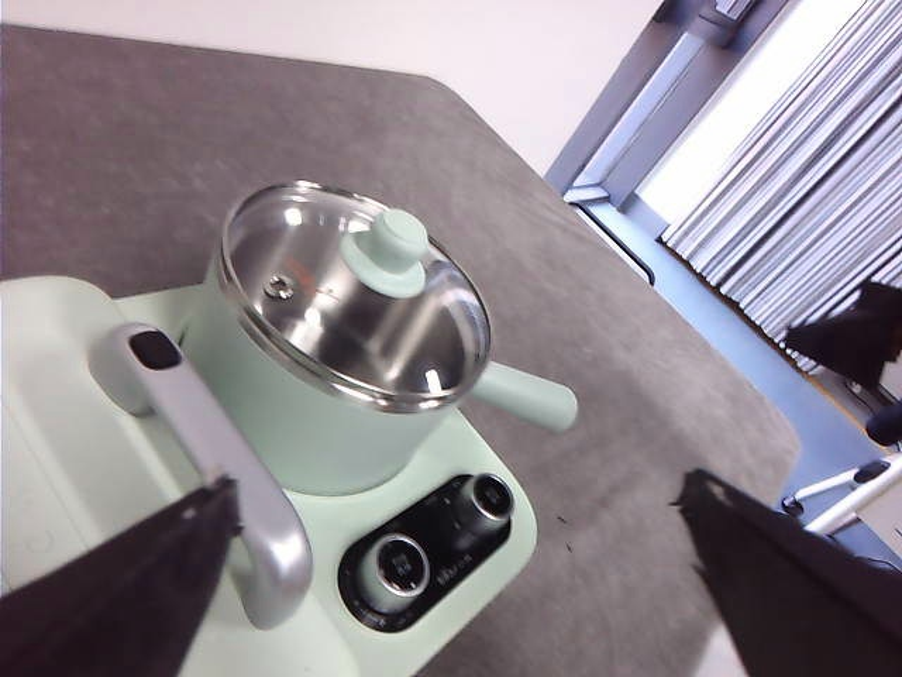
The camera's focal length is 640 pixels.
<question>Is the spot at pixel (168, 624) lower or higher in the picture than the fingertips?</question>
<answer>lower</answer>
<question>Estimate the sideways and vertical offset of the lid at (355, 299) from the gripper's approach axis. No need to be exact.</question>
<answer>left: 2 in; down: 1 in</answer>
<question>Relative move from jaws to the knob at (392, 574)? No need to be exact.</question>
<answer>left: 1 in; down: 6 in; forward: 6 in</answer>
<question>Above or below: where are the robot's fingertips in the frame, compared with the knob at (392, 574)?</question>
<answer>above</answer>
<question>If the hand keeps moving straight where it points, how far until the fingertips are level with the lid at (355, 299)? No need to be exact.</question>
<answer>roughly 8 in</answer>
